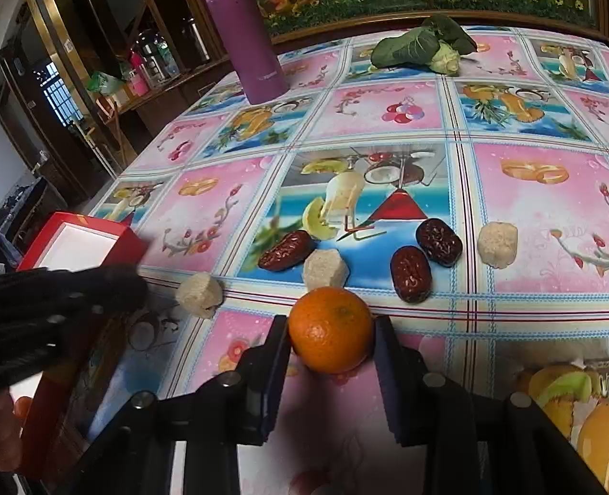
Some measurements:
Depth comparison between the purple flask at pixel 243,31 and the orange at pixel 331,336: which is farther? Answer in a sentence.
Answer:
Comparing how far the purple flask at pixel 243,31 and the orange at pixel 331,336 are from the camera, the farther is the purple flask.
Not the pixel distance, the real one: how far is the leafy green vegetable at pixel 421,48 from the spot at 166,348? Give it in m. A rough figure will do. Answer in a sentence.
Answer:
distance from the leafy green vegetable at pixel 421,48 to the spot at 166,348 is roughly 0.39 meters
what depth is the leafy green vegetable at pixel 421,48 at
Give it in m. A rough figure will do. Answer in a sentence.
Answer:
The image puts the leafy green vegetable at pixel 421,48 at a depth of 0.28 meters.
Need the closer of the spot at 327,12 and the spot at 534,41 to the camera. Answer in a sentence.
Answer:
Between the spot at 534,41 and the spot at 327,12, the nearer to the camera turns out to be the spot at 534,41.
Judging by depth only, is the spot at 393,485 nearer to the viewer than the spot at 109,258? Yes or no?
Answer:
Yes.
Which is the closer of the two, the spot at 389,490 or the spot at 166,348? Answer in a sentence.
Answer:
Between the spot at 389,490 and the spot at 166,348, the one closer to the camera is the spot at 389,490.
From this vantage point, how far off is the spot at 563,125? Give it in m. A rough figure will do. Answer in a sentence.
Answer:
The spot at 563,125 is at a depth of 0.17 meters.
